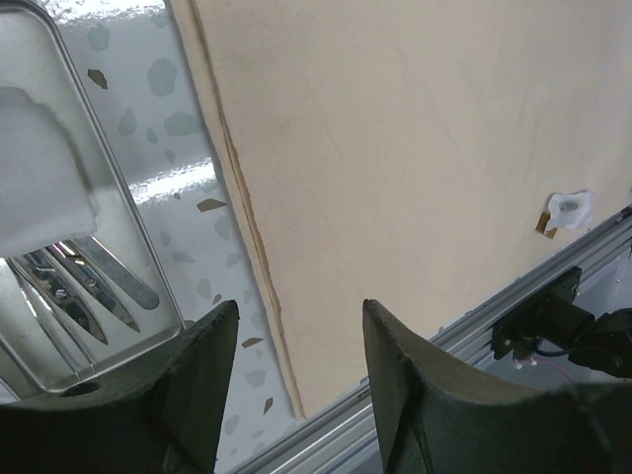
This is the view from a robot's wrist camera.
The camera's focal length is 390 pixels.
my fingertips and the cloth at (44, 202), less than 21 cm apart?
=> Yes.
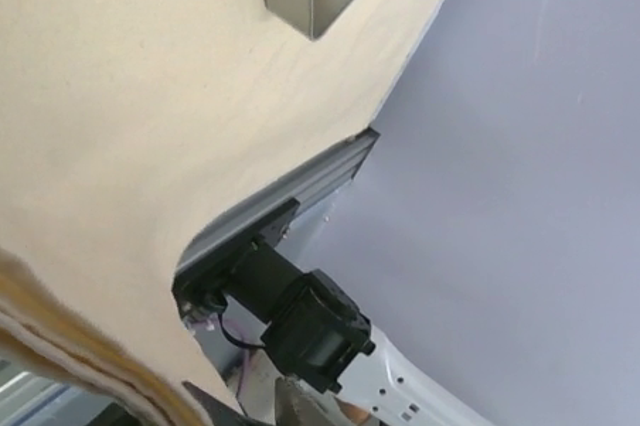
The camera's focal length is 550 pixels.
my fingertips and the cloth at (21, 122), less than 6 cm apart?
=> No.
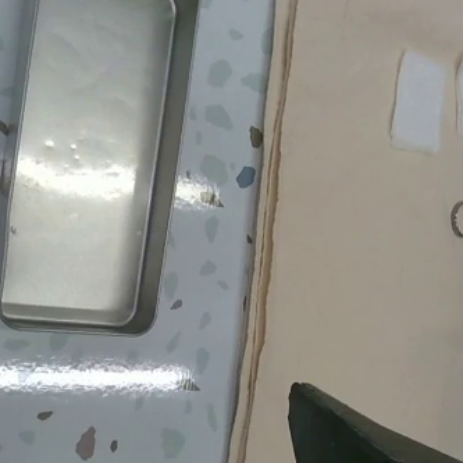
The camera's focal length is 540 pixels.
my fingertips and the metal tray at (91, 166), less than 40 cm apart?
=> Yes.
